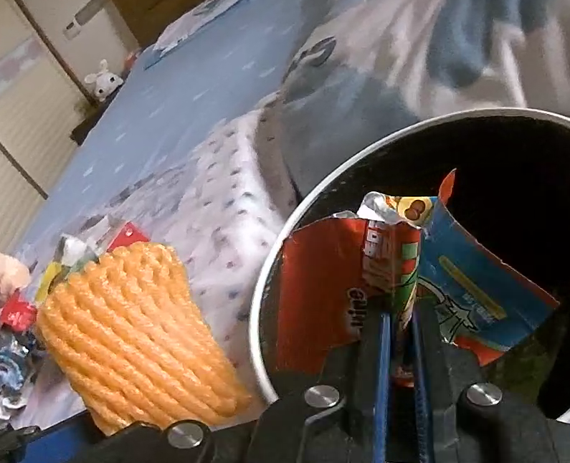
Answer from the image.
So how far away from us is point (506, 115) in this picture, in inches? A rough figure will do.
~8 inches
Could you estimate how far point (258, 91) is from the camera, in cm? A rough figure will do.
~79 centimeters
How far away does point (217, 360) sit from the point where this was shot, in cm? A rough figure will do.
~15 centimeters
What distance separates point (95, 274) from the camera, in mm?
~148 millimeters
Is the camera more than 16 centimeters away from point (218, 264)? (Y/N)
Y
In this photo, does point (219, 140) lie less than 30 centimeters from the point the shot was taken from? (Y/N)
N
